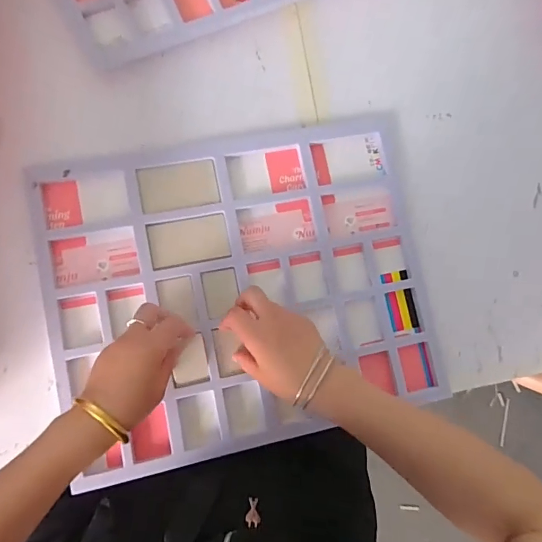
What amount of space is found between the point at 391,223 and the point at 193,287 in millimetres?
252

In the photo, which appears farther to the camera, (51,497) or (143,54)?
(143,54)

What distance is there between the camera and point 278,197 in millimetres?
516

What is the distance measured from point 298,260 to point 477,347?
0.248 metres

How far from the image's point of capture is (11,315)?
1.498 ft

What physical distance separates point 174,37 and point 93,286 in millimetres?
309

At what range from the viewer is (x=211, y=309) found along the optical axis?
0.484 metres

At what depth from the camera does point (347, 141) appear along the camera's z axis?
1.745ft

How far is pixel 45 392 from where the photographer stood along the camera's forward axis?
1.482 ft

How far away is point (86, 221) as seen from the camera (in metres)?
0.482

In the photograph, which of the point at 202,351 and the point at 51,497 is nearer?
the point at 51,497

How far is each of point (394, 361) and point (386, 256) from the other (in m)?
0.125

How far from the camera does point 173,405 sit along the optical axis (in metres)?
0.459

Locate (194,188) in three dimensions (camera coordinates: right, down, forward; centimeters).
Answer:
(-8.8, -9.6, 49.5)

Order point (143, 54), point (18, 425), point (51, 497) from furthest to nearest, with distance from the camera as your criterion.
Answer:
point (143, 54)
point (18, 425)
point (51, 497)

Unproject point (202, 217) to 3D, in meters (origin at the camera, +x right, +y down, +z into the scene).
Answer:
(-0.079, -0.062, 0.495)

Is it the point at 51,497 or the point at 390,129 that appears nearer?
the point at 51,497

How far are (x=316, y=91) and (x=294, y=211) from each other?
16.0 centimetres

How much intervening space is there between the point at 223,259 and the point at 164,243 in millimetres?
70

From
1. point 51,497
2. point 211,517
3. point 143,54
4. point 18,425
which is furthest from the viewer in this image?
point 143,54

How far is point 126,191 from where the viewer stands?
483 millimetres

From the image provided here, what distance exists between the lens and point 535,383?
1.158m

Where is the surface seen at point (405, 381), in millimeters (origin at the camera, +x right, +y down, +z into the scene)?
(157, 128, 497)
